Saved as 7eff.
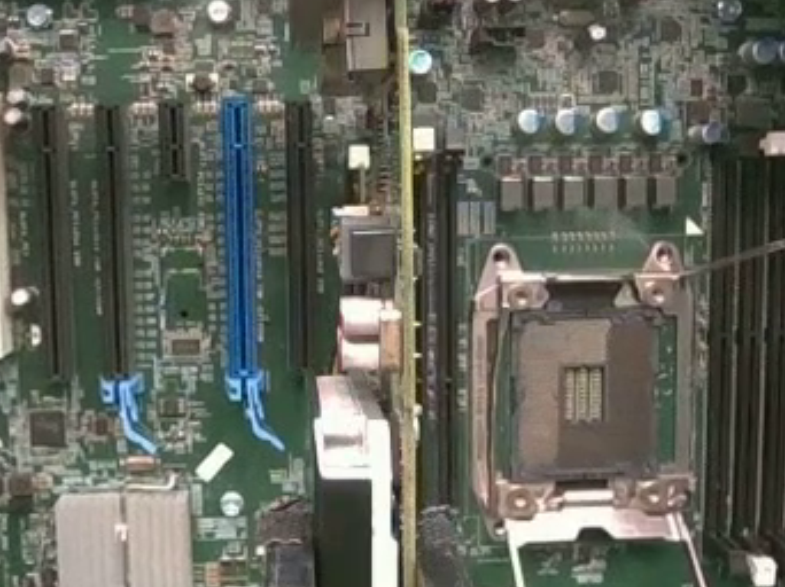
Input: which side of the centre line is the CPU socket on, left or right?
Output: right
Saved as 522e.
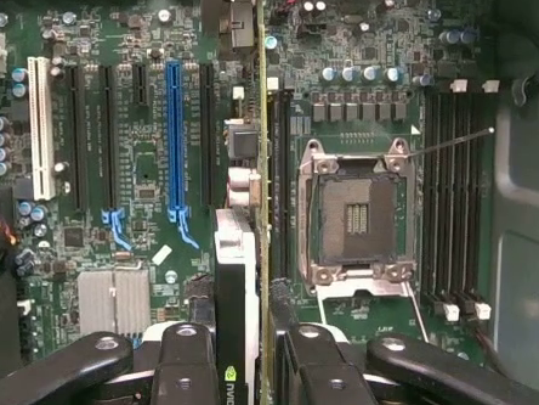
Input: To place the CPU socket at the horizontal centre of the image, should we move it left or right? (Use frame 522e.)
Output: left
